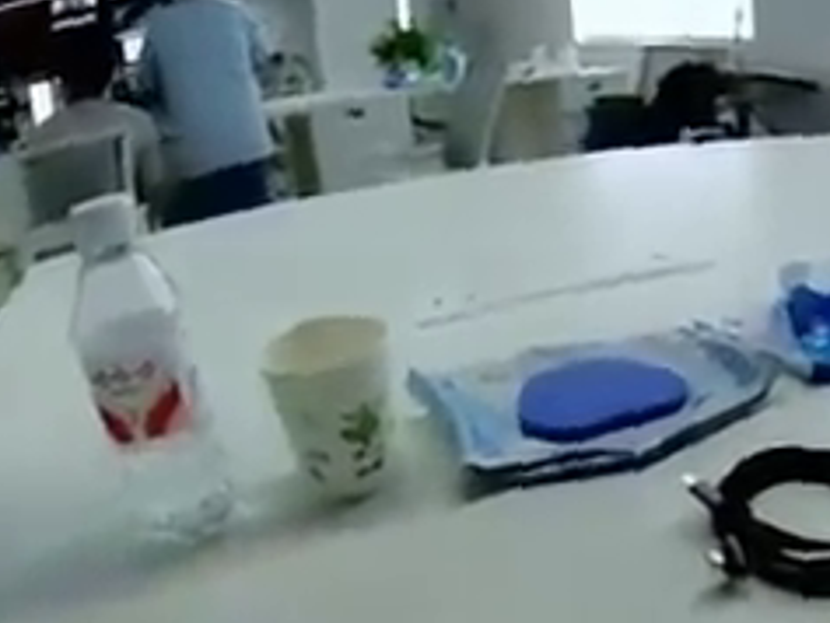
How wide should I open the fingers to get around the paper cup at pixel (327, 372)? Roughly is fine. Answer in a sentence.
A gripper closing on the paper cup at pixel (327, 372) needs an opening of about 6 cm.
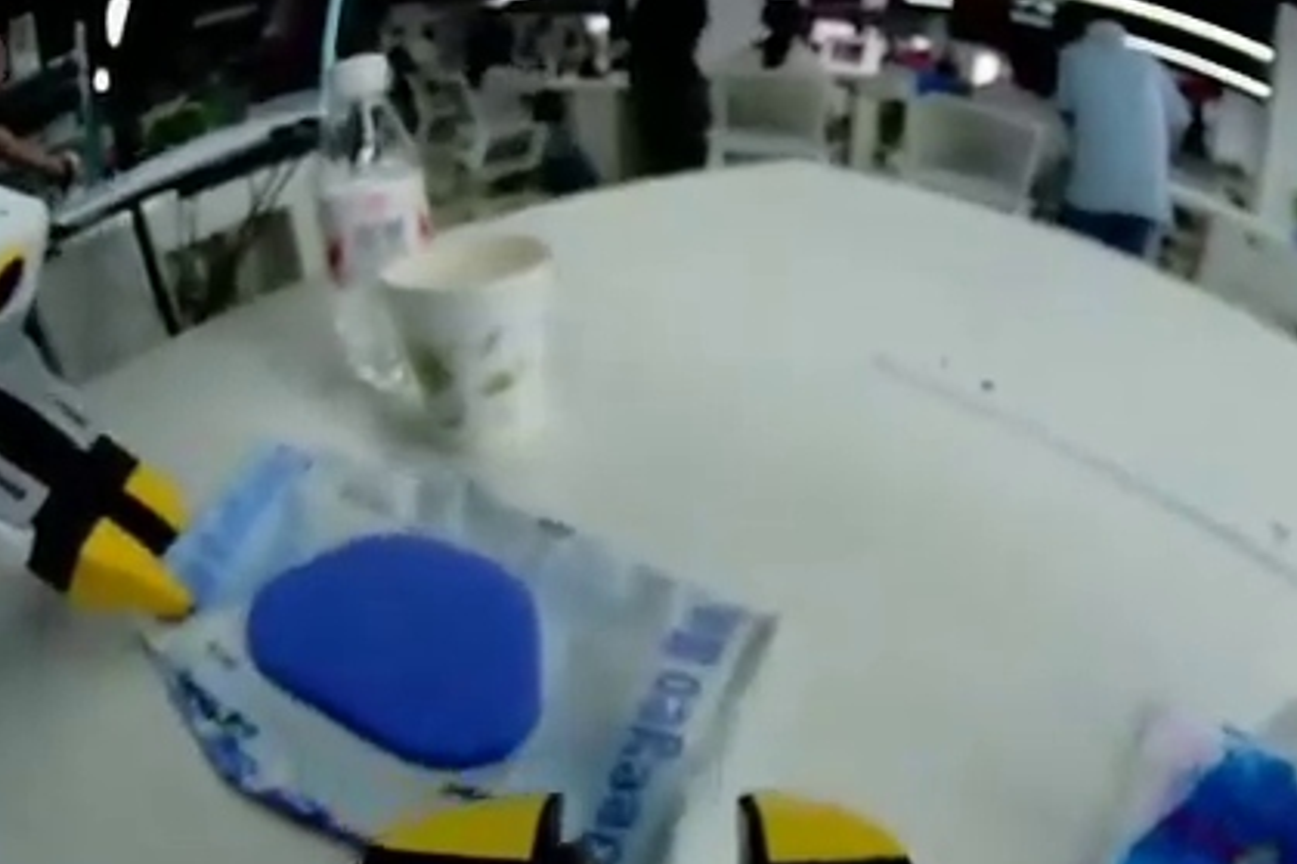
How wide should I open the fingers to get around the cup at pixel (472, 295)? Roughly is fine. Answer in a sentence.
A gripper closing on the cup at pixel (472, 295) needs an opening of about 6 cm.
